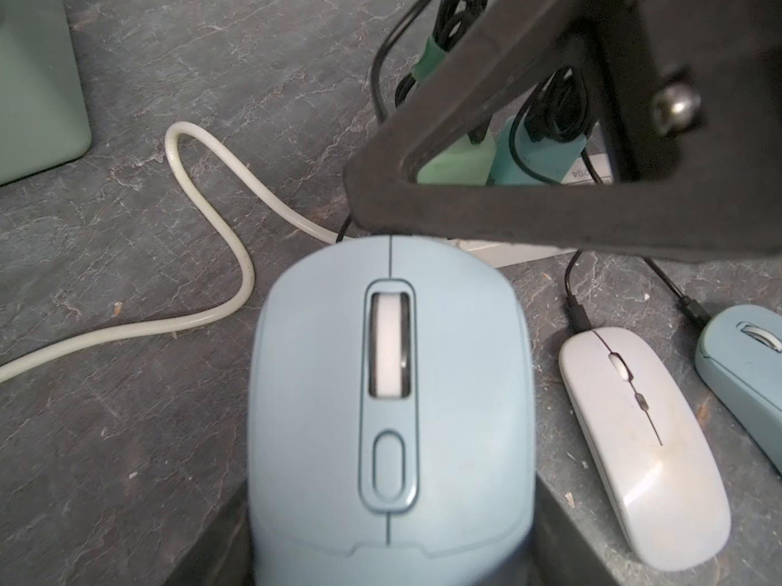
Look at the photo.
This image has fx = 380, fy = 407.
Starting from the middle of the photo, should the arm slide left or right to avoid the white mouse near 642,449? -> Left.
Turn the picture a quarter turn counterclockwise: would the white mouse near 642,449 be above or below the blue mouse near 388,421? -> Above.
